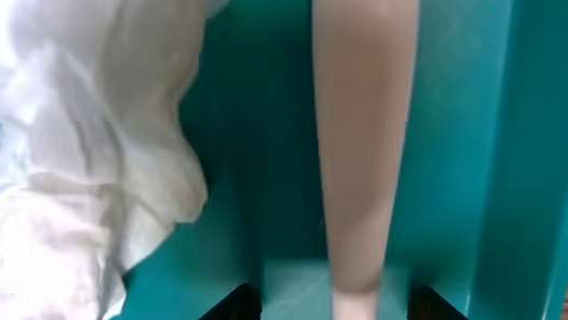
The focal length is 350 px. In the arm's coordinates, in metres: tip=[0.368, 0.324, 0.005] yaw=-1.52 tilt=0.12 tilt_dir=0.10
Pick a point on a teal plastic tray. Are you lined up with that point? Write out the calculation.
Teal plastic tray: at (523, 43)
Spot straight below the gripper: (332, 303)
Offset right in the picture: about 0.041 m
Offset up in the picture: about 0.067 m
Picture right, in the arm's axes = (cos(yaw), sin(yaw)) = (cos(-1.52), sin(-1.52)) = (0.051, -0.999)
Picture up, in the arm's axes = (-sin(yaw), cos(yaw)) = (0.999, 0.051)
Move = offset right * picture right + offset up * picture up = 0.041 * (0.051, -0.999) + 0.067 * (0.999, 0.051) = (0.069, -0.038) m
Goal = tip + move = (0.368, 0.324) + (0.069, -0.038) = (0.437, 0.286) m
Length of the move = sqrt(0.069^2 + (-0.038)^2) = 0.079 m
Lined up (within 0.02 m)? 0.079 >= 0.02, so no
